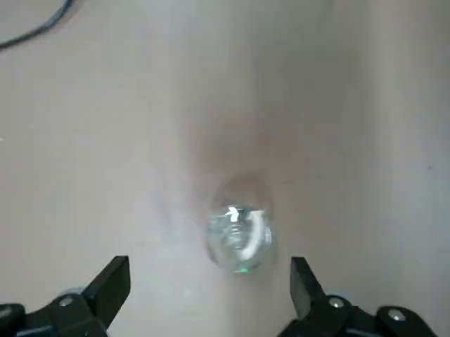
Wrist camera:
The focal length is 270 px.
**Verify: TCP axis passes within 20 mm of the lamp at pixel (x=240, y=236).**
no

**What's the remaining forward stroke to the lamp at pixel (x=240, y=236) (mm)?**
about 184 mm

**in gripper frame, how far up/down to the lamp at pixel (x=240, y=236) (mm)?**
down 54 mm

